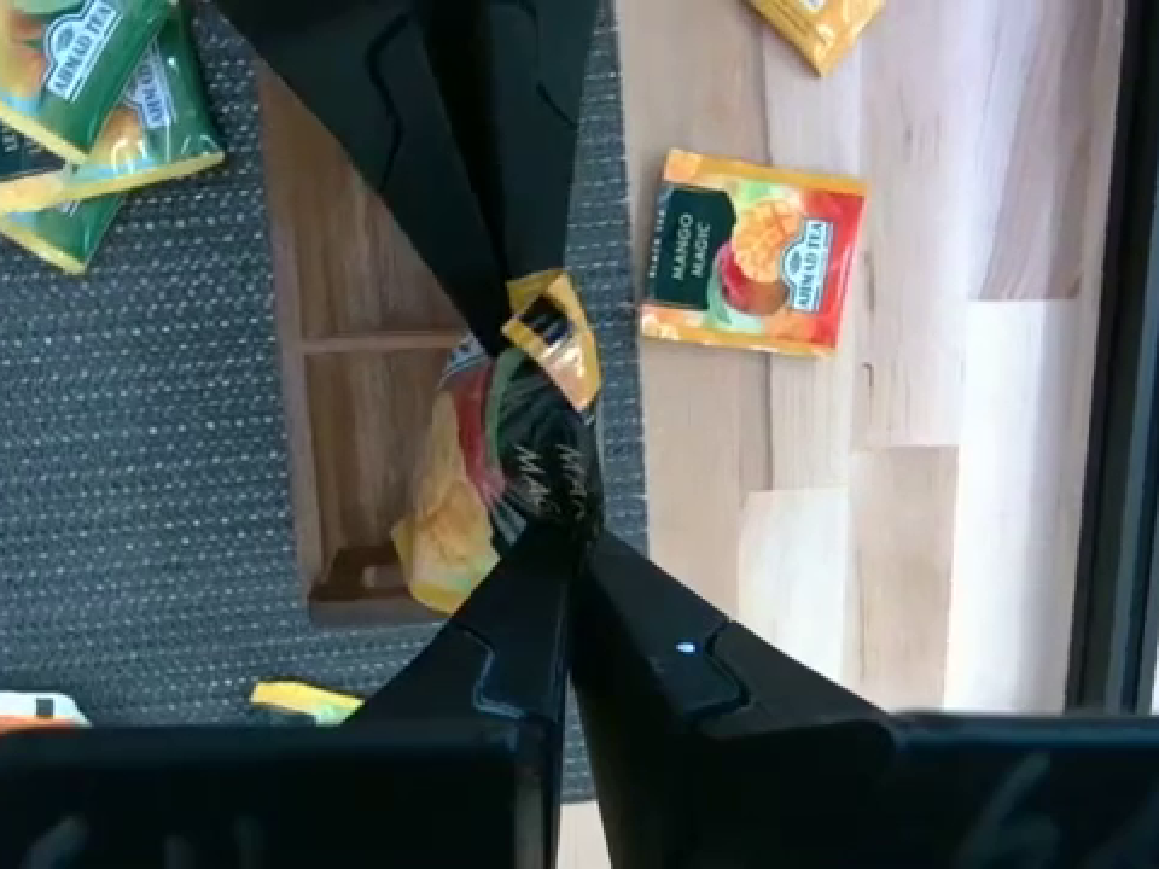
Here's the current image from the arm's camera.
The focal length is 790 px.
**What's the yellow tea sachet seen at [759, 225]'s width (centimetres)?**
approximately 7.2 centimetres

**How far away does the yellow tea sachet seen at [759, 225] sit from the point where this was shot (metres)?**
approximately 0.282 metres

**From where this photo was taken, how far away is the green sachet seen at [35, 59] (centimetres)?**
approximately 24.7 centimetres

